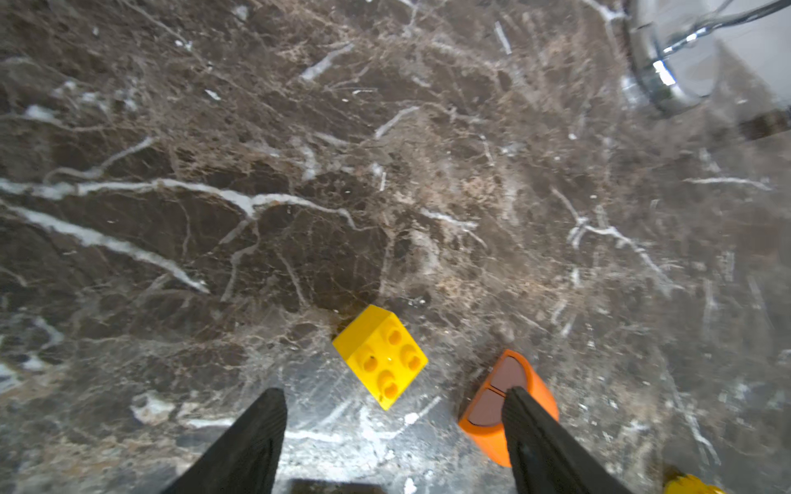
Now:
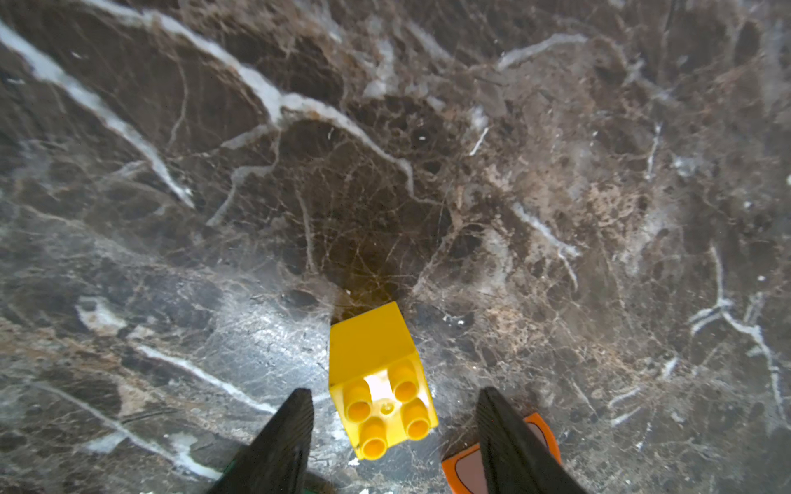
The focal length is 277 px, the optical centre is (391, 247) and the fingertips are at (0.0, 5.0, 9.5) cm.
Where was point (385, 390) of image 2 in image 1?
[383, 345]
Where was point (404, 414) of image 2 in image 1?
[401, 356]
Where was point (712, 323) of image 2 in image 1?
[584, 236]
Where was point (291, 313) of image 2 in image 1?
[300, 344]
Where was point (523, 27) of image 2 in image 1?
[381, 113]
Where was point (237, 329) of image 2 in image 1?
[262, 374]
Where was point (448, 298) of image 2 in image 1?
[407, 287]
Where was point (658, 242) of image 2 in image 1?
[520, 199]
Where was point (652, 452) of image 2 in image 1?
[603, 345]
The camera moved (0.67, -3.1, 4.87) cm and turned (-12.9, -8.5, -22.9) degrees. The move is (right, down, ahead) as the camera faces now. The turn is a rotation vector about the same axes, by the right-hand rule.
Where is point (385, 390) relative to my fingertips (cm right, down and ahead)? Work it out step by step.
Match in image 1: (383, 345)
Lens distortion: small
Corrected for the turn = (383, 345) rotated by (12.9, 8.5, 22.9) degrees = (399, 278)
Shift in y = 278 - 390 = -112 px
Pixels from centre = 278 - 247 = 31 px
Depth = (focal length × move down - pixels from centre × move ahead) / shift = (277 × (-3.1) - 31 × 4.87) / (-112) = (-858.7 - 150.97) / (-112) = -1009.67 / (-112) = 9.0 cm
Right of the camera ≈ -0.2 cm
Down from the camera ≈ 4.4 cm
From the fingertips = (right, down, depth) - fingertips = (-0.2, 4.4, 9.0) - (0.0, 5.0, 9.5) = (-0.2, -0.6, -0.5) cm
Between the fingers? yes
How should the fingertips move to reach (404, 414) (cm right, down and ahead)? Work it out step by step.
Match in image 1: (401, 356)
Lens distortion: small
Corrected for the turn = (401, 356) rotated by (12.9, 8.5, 22.9) degrees = (411, 294)
Shift in y = 294 - 414 = -120 px
Pixels from centre = 294 - 247 = 47 px
Depth = (focal length × move down - pixels from centre × move ahead) / shift = (277 × (-3.1) - 47 × 4.87) / (-120) = (-858.7 - 228.89) / (-120) = -1087.59 / (-120) = 9.1 cm
Right of the camera ≈ 0.4 cm
Down from the camera ≈ 5.1 cm
From the fingertips = (right, down, depth) - fingertips = (0.4, 5.1, 9.1) - (0.0, 5.0, 9.5) = (0.4, 0.1, -0.4) cm
Between the fingers? yes
